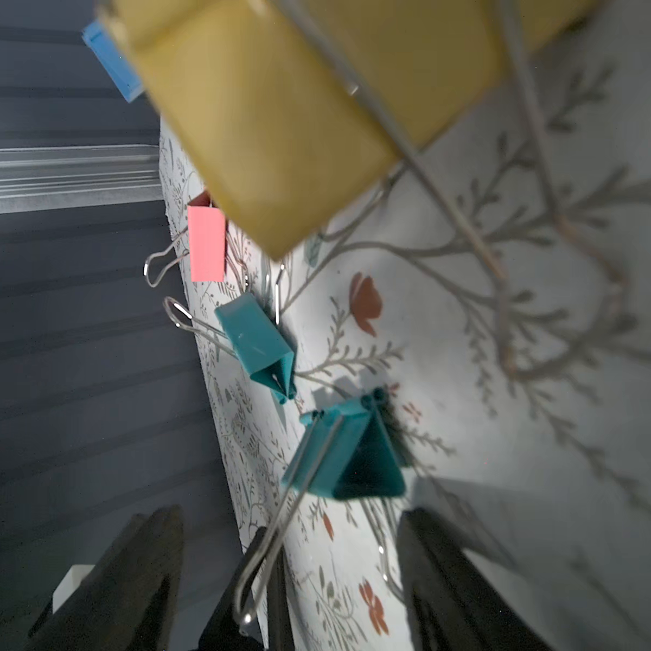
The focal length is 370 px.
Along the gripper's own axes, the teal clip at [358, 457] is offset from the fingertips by 1.6 centimetres to the right, 1.5 centimetres up and 0.8 centimetres forward.
